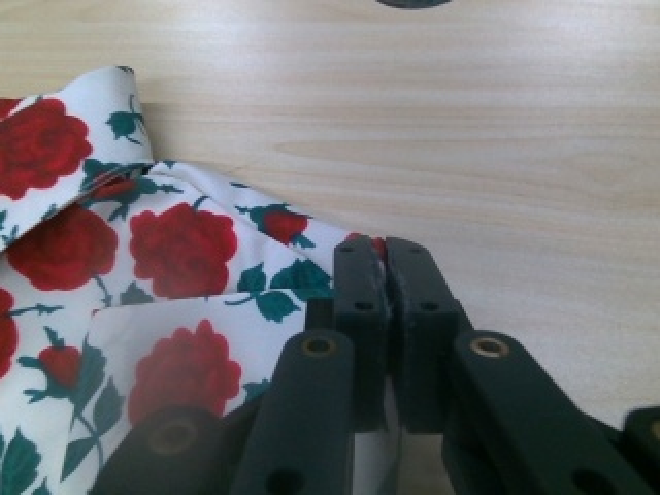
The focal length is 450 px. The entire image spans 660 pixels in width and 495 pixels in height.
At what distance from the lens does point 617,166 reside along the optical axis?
0.13 m

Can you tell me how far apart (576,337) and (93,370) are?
0.14 m

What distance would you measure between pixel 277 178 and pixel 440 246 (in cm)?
5.9

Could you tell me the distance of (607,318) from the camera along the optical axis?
113 millimetres

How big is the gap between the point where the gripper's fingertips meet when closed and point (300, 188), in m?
0.05

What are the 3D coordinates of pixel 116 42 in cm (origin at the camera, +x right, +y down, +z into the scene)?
(-9.4, -9.1, 19.8)

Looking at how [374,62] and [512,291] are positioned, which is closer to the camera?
[512,291]

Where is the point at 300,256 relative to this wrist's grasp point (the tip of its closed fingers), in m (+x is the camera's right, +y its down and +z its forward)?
(-0.019, -0.004, 0.011)

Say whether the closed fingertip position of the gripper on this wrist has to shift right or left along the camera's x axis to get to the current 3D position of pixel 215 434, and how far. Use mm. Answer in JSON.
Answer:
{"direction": "left", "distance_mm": 25}

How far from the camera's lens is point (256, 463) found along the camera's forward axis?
5.0 cm

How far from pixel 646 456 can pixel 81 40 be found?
9.64 inches

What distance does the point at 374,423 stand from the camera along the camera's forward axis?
80mm

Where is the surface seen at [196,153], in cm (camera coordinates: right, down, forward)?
(-4.8, -3.4, 16.3)

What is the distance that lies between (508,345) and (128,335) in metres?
0.11

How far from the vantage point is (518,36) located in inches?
6.11

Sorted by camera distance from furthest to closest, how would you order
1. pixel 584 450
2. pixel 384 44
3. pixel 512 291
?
pixel 384 44, pixel 512 291, pixel 584 450

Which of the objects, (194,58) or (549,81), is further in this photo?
(194,58)

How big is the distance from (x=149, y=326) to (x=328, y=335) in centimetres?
8.3

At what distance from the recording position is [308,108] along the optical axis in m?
0.16

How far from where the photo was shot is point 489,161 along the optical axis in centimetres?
13.8

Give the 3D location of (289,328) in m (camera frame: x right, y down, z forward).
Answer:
(-0.009, 0.018, 0.099)

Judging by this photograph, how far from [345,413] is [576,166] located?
0.369 ft

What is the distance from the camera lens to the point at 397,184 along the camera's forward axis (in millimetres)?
141

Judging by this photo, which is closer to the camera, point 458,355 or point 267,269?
point 458,355

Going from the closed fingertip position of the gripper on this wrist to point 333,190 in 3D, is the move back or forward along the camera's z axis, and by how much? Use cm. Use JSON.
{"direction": "forward", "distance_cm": 3.3}

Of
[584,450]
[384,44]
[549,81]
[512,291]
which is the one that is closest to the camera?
[584,450]

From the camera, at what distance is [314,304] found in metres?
0.09
